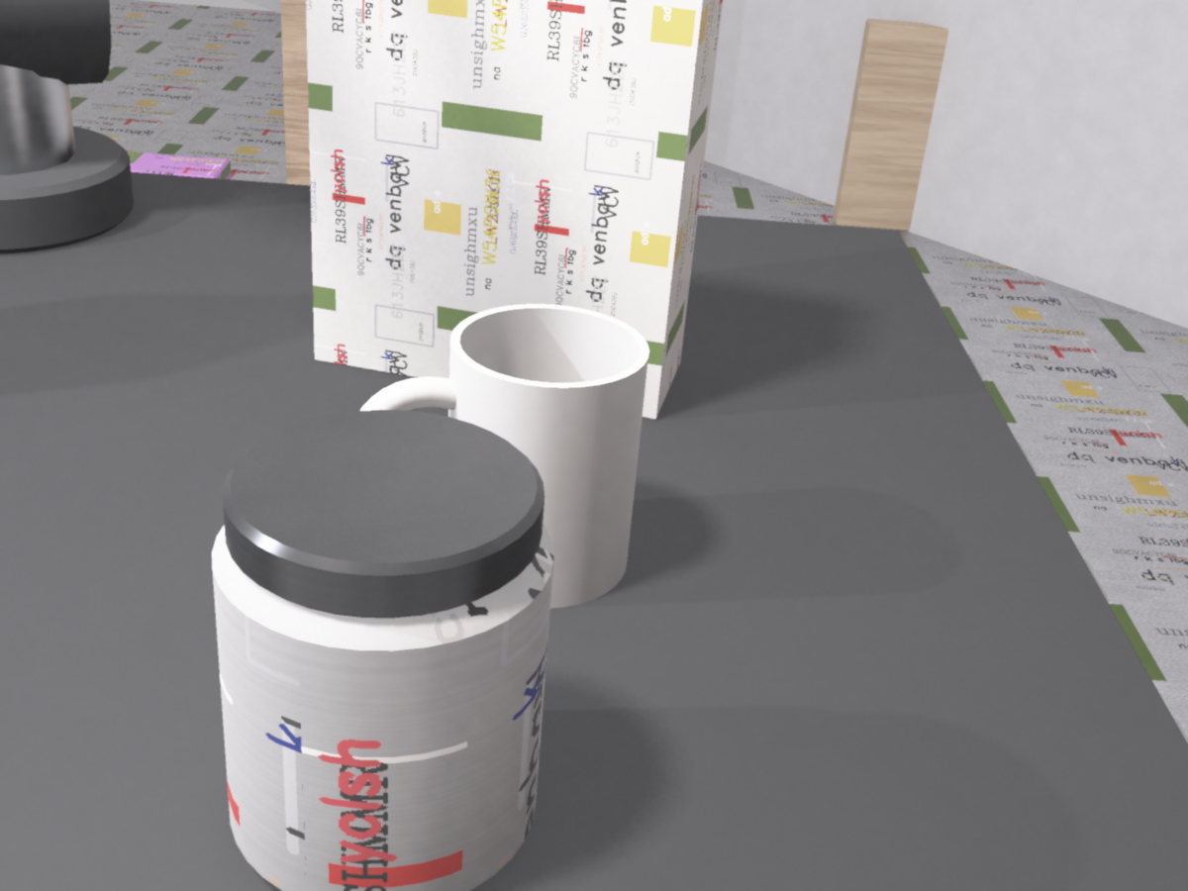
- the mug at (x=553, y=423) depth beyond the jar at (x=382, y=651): 13.5 centimeters
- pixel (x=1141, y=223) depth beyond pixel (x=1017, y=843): 235.1 centimeters
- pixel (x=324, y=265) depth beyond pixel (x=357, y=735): 29.5 centimeters
